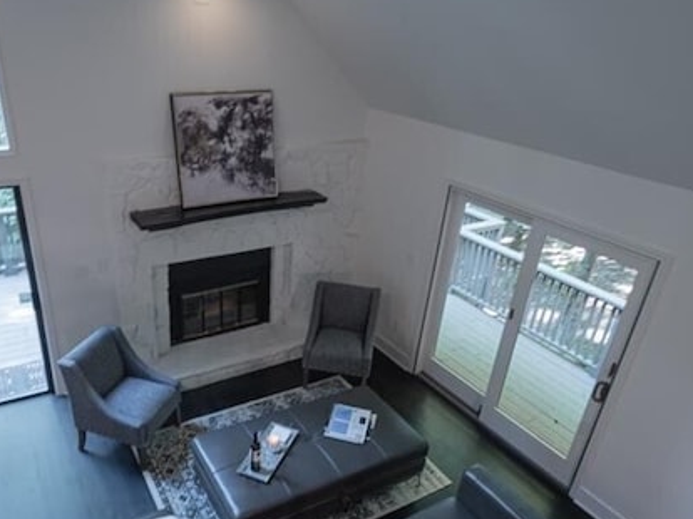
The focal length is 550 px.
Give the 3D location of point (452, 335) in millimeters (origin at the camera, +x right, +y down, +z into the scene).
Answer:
(1122, 828, 5946)

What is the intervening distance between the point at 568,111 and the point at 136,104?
10.3 feet

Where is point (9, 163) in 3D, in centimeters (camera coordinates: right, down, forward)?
(-251, -71, 395)

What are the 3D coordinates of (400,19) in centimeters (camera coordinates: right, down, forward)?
(35, -162, 389)

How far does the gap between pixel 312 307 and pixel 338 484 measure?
2.44 m

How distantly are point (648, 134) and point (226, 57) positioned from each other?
3.18 m

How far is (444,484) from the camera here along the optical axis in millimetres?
4298

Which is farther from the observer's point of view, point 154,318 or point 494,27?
point 154,318

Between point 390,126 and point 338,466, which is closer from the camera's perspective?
point 338,466

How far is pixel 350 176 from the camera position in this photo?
18.9 feet

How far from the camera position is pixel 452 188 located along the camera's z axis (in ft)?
16.2

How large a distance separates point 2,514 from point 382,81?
4516 mm

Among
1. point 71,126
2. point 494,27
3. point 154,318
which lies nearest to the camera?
point 494,27

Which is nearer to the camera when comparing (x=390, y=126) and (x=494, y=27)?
(x=494, y=27)

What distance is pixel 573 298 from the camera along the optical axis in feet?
14.7

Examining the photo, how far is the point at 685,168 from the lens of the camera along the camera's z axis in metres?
3.27

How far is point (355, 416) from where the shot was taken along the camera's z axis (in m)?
4.17

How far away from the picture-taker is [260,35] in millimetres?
4735

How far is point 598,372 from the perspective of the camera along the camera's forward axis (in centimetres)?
409

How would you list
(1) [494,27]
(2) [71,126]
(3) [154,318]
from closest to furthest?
1. (1) [494,27]
2. (2) [71,126]
3. (3) [154,318]

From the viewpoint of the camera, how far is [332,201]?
5.72m

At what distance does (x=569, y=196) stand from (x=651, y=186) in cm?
56

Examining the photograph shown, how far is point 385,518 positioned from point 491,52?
10.6 ft
